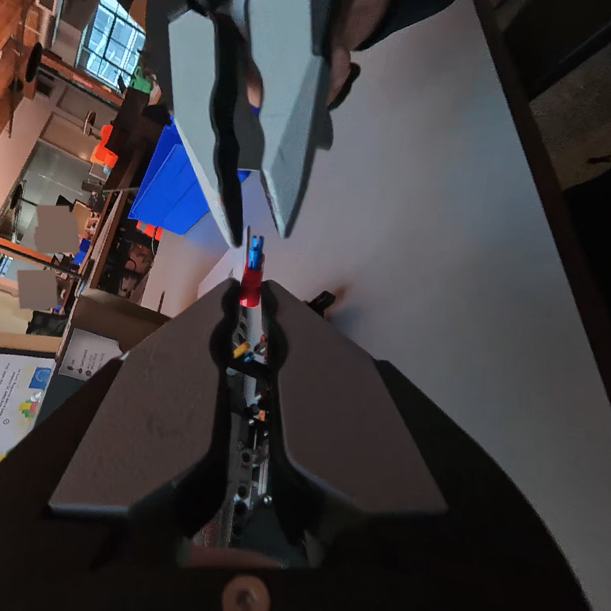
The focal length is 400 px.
<question>What's the camera's distance to the spot at pixel (120,148) in mm? Answer in JSON.</question>
<answer>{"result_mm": 4468}</answer>
<question>Determine whether the spot at pixel (278,29) is located at a distance greater than 300 mm from the camera. Answer in JSON.</question>
<answer>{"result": false}</answer>
<question>Does the spot at pixel (308,156) lie farther from the camera than the spot at pixel (77,396)? Answer in JSON.</question>
<answer>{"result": true}</answer>
